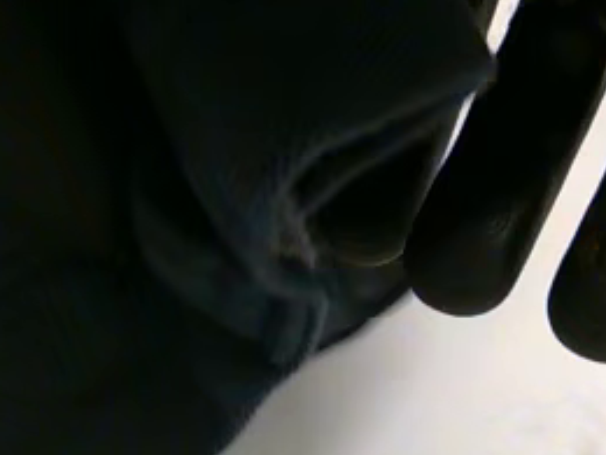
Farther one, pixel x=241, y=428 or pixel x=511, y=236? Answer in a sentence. Of pixel x=241, y=428 and pixel x=511, y=236, the one sitting further away is pixel x=241, y=428.
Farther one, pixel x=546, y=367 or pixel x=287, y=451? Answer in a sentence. Of pixel x=546, y=367 and pixel x=287, y=451, the one sitting further away is pixel x=546, y=367.
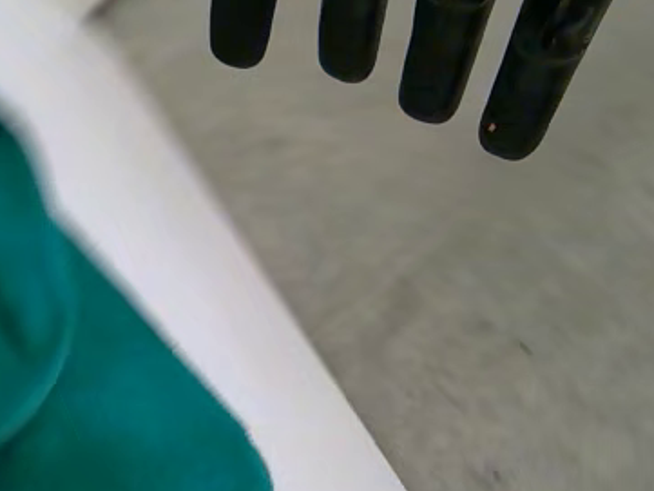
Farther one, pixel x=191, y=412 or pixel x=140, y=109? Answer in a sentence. Of pixel x=191, y=412 and pixel x=140, y=109, the one sitting further away is pixel x=140, y=109.
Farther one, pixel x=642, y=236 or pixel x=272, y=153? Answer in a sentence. Of pixel x=642, y=236 and pixel x=272, y=153, the one sitting further away is pixel x=272, y=153.
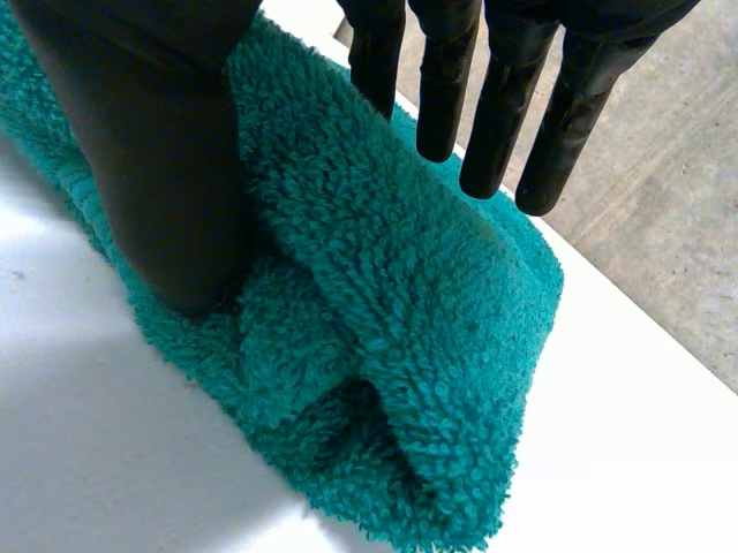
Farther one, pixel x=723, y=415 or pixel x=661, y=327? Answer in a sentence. Of pixel x=723, y=415 and pixel x=661, y=327, the one sitting further away is pixel x=661, y=327.
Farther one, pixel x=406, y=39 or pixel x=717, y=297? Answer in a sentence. Of pixel x=406, y=39 and pixel x=717, y=297, the one sitting further away is pixel x=406, y=39.
